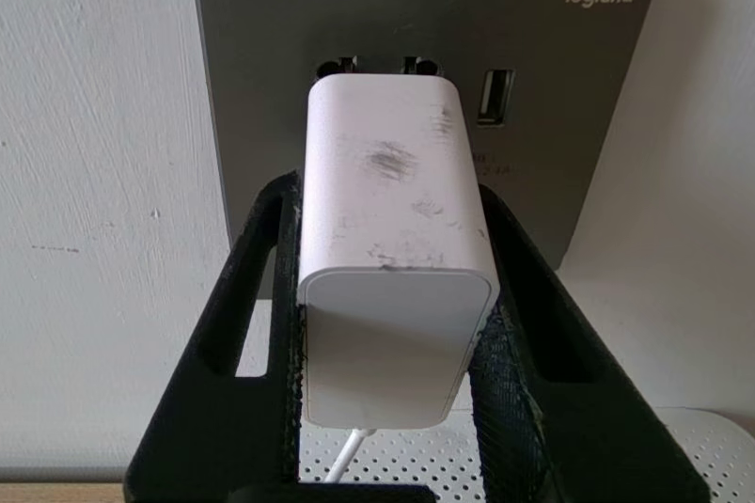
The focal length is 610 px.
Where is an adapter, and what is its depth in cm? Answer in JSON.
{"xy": [386, 196], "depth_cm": 10.1}
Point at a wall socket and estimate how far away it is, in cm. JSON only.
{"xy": [568, 111], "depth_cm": 13.9}
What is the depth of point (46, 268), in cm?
18.8
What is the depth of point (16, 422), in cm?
24.5
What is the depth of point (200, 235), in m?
0.177
